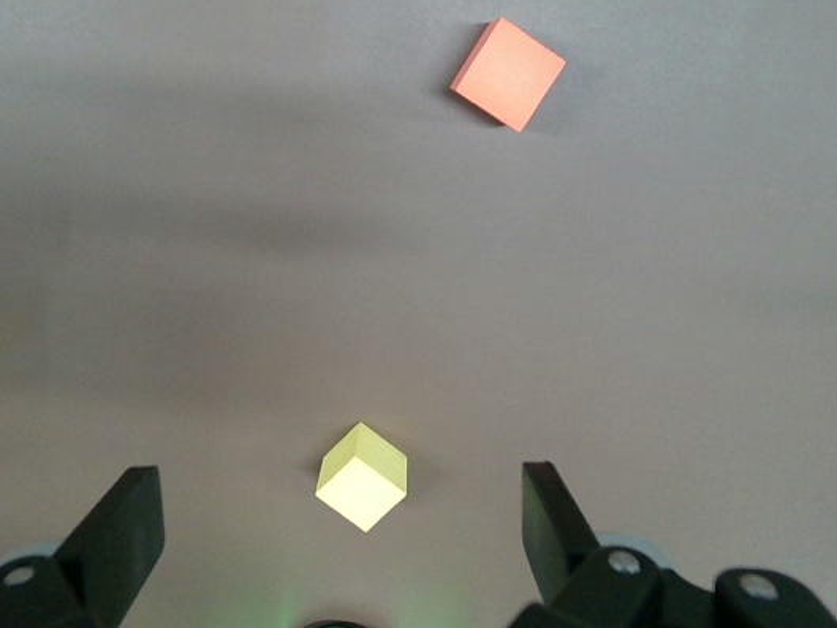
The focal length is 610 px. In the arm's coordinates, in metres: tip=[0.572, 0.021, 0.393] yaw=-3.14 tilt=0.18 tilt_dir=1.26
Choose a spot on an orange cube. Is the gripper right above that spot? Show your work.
Orange cube: pixel (508, 73)
Where the gripper would land: (392, 190)
Error right in the picture ≈ 0.089 m
Error up in the picture ≈ 0.100 m
Picture right, in the arm's axes = (cos(yaw), sin(yaw)) = (cos(-3.14), sin(-3.14)) = (-1.000, -0.002)
Picture up, in the arm's axes = (-sin(yaw), cos(yaw)) = (0.002, -1.000)
Move = error right × picture right + error up × picture up = 0.089 × (-1.000, -0.002) + 0.100 × (0.002, -1.000) = (-0.089, -0.100) m
Goal = tip + move = (0.572, 0.021) + (-0.089, -0.100) = (0.483, -0.079) m
Length of the move = √((-0.089)² + (-0.100)²) = 0.134 m
Lined up (within 0.02 m)? 0.134 ≥ 0.02, so no
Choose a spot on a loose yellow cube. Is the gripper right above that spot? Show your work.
Loose yellow cube: pixel (361, 476)
Where the gripper would land: (392, 190)
Error right in the picture ≈ -0.027 m
Error up in the picture ≈ -0.257 m
Picture right, in the arm's axes = (cos(yaw), sin(yaw)) = (cos(-3.14), sin(-3.14)) = (-1.000, -0.002)
Picture up, in the arm's axes = (-sin(yaw), cos(yaw)) = (0.002, -1.000)
Move = error right × picture right + error up × picture up = -0.027 × (-1.000, -0.002) + (-0.257) × (0.002, -1.000) = (0.026, 0.257) m
Goal = tip + move = (0.572, 0.021) + (0.026, 0.257) = (0.598, 0.278) m
Length of the move = √(0.026² + 0.257²) = 0.258 m
Lined up (within 0.02 m)? 0.258 ≥ 0.02, so no
